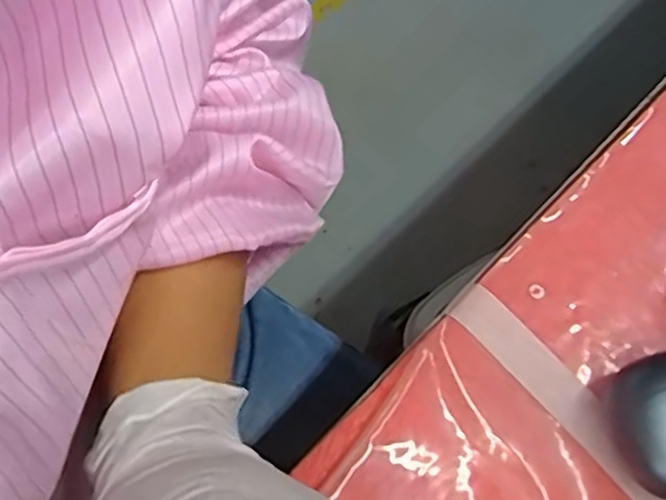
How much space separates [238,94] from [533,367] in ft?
0.520

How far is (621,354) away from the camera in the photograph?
28.6cm

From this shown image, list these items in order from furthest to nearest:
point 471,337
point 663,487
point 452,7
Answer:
1. point 452,7
2. point 471,337
3. point 663,487

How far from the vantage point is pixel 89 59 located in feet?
0.464

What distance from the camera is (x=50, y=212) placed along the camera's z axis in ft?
0.510

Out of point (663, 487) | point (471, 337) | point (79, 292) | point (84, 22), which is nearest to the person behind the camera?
point (84, 22)

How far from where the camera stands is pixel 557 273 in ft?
0.995

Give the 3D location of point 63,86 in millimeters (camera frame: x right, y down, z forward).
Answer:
(-57, -35, 141)

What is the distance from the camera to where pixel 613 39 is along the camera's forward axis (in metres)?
2.282

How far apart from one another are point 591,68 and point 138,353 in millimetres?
2349

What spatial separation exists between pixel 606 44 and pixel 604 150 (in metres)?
2.193

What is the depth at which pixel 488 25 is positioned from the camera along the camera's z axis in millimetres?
2560

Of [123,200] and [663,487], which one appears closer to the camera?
[123,200]

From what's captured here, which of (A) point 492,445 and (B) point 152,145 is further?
(A) point 492,445

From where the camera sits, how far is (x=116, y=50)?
14.2 cm

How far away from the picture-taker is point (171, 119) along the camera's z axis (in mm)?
150

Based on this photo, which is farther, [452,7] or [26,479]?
[452,7]

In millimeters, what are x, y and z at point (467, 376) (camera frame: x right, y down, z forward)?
(52, 49, 281)

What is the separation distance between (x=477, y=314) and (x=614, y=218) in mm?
81

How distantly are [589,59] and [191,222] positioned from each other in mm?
2346

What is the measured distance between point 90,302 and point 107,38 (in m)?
0.078

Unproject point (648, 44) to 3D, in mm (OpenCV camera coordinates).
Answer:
(968, -638, 2168)

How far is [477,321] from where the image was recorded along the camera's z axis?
0.957 ft
